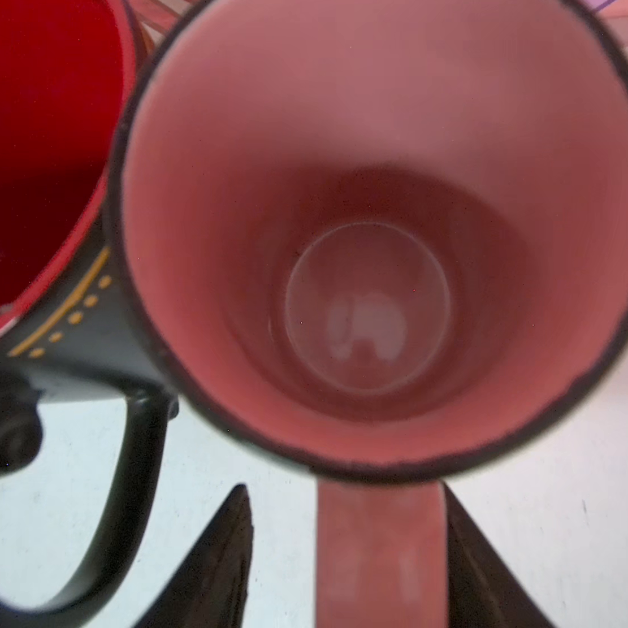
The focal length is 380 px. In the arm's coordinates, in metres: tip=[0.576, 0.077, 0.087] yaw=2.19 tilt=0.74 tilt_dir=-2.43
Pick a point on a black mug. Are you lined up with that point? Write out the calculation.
Black mug: pixel (17, 313)
Spot straight below the gripper: (328, 503)
Error right in the image ≈ -0.049 m
Error up in the image ≈ 0.037 m
Image right, in the arm's axes = (cos(yaw), sin(yaw)) = (cos(2.19), sin(2.19)) = (-0.580, 0.814)
Image up, in the arm's axes = (-sin(yaw), cos(yaw)) = (-0.814, -0.580)
Move = error right × image right + error up × image up = -0.049 × (-0.580, 0.814) + 0.037 × (-0.814, -0.580) = (-0.002, -0.061) m
New position = tip + move = (0.576, 0.077) + (-0.002, -0.061) = (0.574, 0.016) m
Distance to move = √((-0.002)² + (-0.061)²) = 0.061 m
Lined up (within 0.02 m)? 0.061 ≥ 0.02, so no
